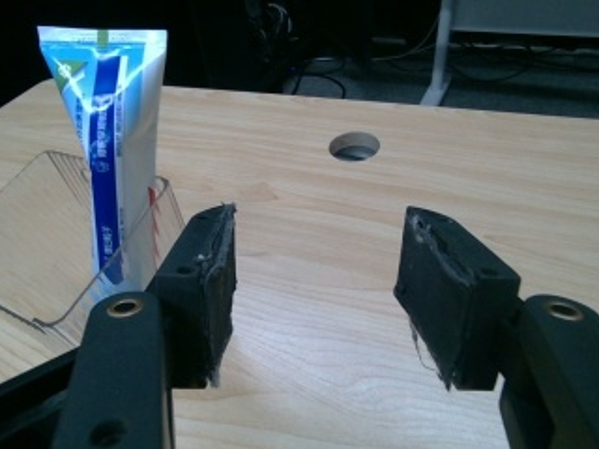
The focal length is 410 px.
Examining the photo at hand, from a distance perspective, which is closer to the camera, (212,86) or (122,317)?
(122,317)

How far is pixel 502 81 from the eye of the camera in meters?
1.627

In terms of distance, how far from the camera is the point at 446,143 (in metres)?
0.388

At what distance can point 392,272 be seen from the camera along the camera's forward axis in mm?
294

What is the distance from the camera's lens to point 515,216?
1.032 feet

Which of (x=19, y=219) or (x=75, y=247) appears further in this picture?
(x=75, y=247)

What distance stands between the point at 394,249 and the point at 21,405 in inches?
10.71

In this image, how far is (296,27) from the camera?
1788 mm

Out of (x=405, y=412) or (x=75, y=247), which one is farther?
(x=75, y=247)

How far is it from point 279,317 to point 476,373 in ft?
0.687

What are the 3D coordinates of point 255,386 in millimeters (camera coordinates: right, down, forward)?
(-27, 99, 248)

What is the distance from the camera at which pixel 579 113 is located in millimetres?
1426

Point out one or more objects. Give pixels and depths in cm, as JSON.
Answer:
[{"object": "tube", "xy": [109, 131], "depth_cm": 17.1}]

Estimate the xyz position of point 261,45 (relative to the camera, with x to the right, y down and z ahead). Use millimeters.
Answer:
(-158, -730, 1652)

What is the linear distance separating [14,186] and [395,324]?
0.253 meters

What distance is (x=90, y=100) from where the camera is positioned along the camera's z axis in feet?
0.560

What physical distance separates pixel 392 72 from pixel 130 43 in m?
1.766

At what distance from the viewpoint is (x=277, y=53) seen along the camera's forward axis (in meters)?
1.715
